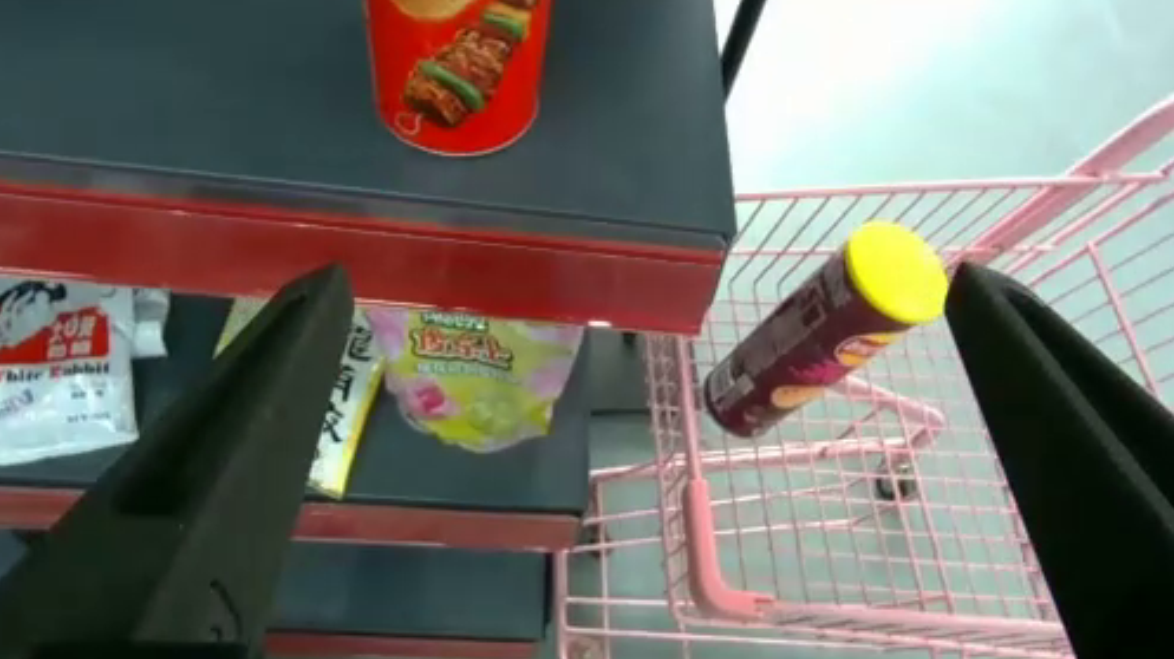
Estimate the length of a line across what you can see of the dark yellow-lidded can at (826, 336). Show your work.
Actual size ≈ 6.3 cm
Edge pixels: (796, 291), (849, 372)
Size in pixels = √((849 - 796)² + (372 - 291)²) = 97 px
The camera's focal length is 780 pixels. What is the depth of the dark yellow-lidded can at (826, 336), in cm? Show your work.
Depth = focal length · actual size / size in pixels = 780 · 6.3 / 97 = 50.7 cm
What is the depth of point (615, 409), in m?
1.253
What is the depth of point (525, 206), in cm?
29.5
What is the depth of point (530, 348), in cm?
57.0
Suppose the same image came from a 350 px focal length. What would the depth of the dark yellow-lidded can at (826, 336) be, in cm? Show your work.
Depth = focal length · actual size / size in pixels = 350 · 6.3 / 97 = 22.7 cm
